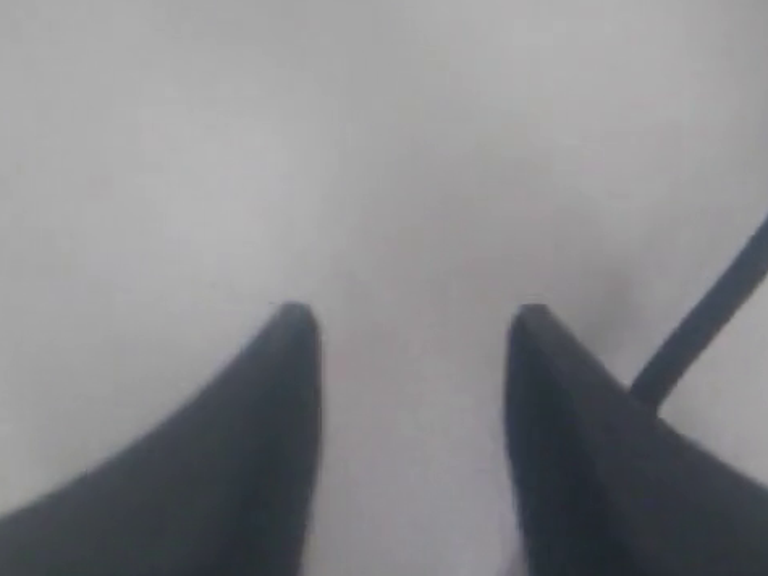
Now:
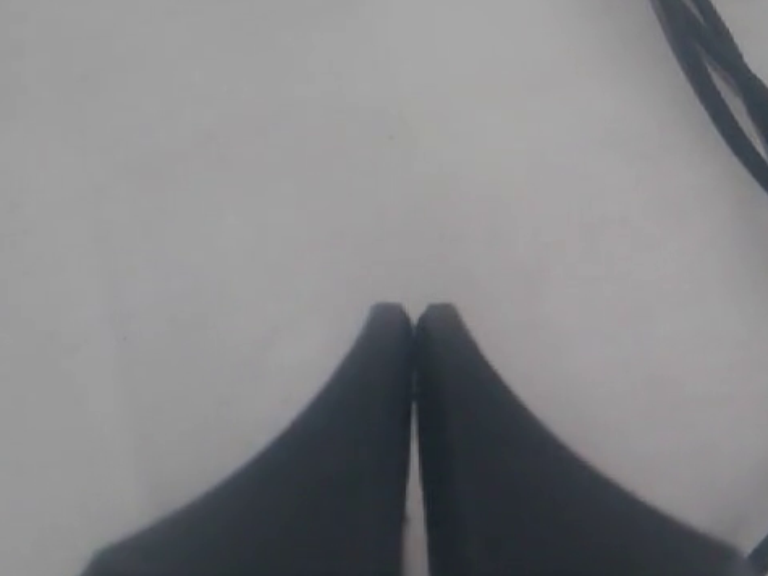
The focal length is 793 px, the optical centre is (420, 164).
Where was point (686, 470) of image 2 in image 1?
[543, 269]
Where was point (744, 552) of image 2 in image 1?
[629, 366]
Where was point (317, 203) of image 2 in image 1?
out of view
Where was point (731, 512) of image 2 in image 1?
[608, 315]
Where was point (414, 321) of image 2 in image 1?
on the gripper
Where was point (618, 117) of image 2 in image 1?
out of view
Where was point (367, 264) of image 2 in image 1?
[34, 50]
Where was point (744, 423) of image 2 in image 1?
[623, 190]
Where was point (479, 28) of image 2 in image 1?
out of view
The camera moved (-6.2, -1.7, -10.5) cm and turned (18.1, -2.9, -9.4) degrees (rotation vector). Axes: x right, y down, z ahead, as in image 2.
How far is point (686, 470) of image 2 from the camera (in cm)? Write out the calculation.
Same point in image 1: (543, 269)
Lens distortion: small
Corrected for the turn = (543, 269) rotated by (-18.1, 2.9, 9.4) degrees = (556, 571)
Parallax in x = 556 - 686 = -130 px
Pixels from centre = 556 - 420 = 136 px
Depth = (focal length × move right - pixels from centre × move ahead) / parallax = (793 × (-6.2) - 136 × (-10.5)) / (-130) = (-4916.6 - (-1428)) / (-130) = -3488.6 / (-130) = 26.8 cm
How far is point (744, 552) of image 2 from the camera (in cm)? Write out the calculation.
Same point in image 1: (629, 366)
Lens distortion: small
Corrected for the turn = (629, 366) rotated by (-18.1, 2.9, 9.4) degrees = (644, 715)
Parallax in y = 715 - 552 = 163 px
Pixels from centre = 715 - 164 = 551 px
Depth = (focal length × move down - pixels from centre × move ahead) / parallax = (793 × (-1.7) - 551 × (-10.5)) / 163 = (-1348.1 - (-5785.5)) / 163 = 4437.4 / 163 = 27.2 cm
